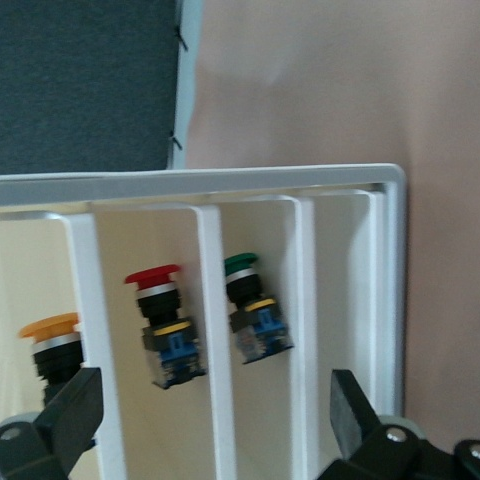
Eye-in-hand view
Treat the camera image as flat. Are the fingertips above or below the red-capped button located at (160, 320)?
Below

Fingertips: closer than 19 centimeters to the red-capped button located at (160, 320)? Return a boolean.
True

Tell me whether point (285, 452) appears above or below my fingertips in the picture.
Below

